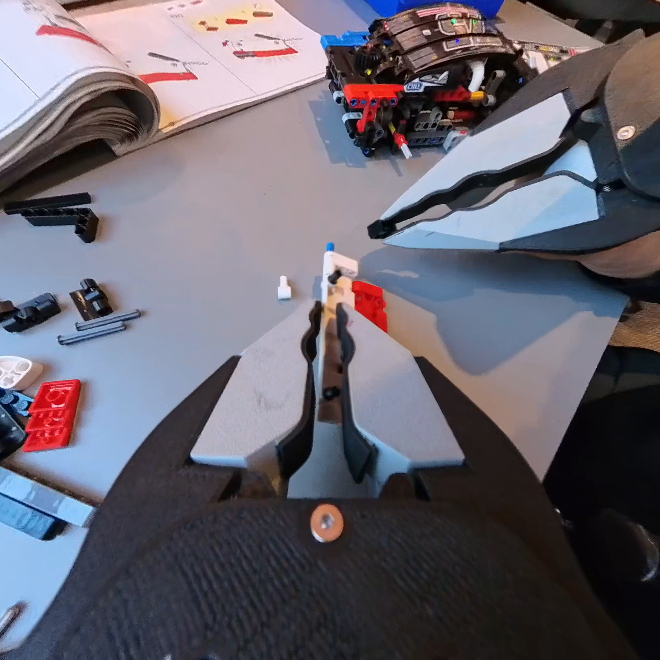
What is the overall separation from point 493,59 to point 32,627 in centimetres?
45.8

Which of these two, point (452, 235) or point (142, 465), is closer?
point (142, 465)

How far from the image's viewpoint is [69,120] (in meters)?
0.183

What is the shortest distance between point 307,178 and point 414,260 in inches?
4.45

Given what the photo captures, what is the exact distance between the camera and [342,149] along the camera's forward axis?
25.0 centimetres

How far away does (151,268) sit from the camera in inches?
7.11

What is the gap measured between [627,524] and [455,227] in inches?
7.01

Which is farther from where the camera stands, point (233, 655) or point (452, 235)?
point (452, 235)

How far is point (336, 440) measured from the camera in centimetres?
15.2

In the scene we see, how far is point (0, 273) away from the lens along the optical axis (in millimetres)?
167

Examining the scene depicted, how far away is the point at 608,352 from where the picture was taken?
290mm

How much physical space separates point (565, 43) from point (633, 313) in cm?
110.3

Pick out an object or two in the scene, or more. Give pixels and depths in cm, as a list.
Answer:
- partly built car (421, 85): 20.7 cm
- grey tabletop (214, 200): 21.0 cm
- blue pin (329, 246): 17.3 cm
- open instruction booklet (107, 71): 17.8 cm

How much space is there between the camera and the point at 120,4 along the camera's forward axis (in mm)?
304

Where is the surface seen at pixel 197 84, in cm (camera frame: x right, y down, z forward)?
(-12.2, -22.6, 25.4)

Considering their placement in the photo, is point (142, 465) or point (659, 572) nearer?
point (142, 465)

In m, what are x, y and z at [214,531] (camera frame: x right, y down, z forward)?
(-0.020, 0.035, 0.049)

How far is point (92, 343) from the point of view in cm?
15.7
